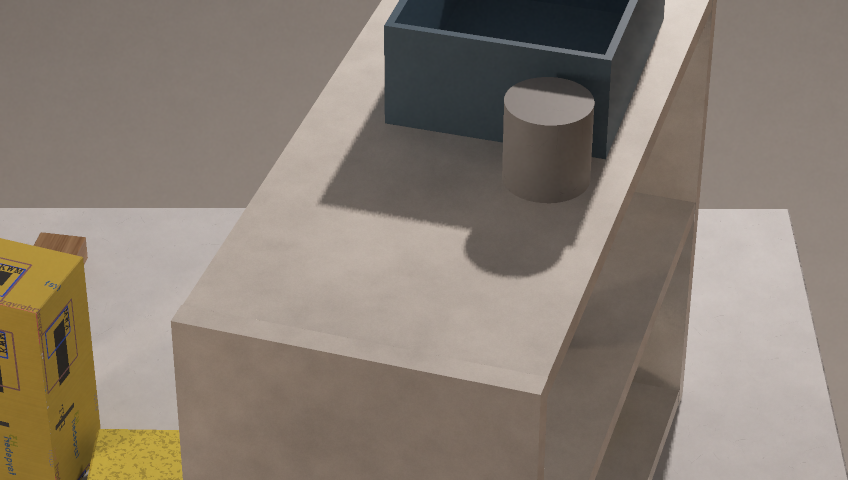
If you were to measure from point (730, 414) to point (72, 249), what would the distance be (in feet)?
1.920

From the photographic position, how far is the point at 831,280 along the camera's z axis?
331.8 cm

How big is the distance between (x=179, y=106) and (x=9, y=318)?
200.6 centimetres

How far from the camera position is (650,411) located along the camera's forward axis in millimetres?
1869

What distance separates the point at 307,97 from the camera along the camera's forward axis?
12.160ft

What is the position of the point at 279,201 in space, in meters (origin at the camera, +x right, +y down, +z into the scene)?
(-0.090, -0.024, 1.457)

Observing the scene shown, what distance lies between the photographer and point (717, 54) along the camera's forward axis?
3815 millimetres

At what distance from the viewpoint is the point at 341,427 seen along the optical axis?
4.476ft

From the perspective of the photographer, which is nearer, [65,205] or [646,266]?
[646,266]

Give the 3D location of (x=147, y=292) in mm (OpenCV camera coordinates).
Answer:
(-239, 45, 2021)

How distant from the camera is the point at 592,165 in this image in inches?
58.67

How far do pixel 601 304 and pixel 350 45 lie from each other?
7.226 ft

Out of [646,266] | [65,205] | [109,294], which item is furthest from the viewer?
[65,205]

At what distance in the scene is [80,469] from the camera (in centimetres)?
181.9

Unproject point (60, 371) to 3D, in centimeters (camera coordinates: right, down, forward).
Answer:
(-27.1, 9.8, 174.6)

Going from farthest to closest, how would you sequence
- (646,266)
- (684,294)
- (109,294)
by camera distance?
1. (109,294)
2. (684,294)
3. (646,266)

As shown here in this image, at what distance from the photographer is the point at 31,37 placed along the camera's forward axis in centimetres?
385.3

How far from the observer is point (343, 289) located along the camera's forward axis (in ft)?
4.539

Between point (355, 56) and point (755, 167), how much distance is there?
2028 mm

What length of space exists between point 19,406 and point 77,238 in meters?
0.324

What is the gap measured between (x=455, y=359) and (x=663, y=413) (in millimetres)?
569

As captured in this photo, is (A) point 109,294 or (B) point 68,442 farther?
(A) point 109,294

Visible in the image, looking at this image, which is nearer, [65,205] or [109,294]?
[109,294]
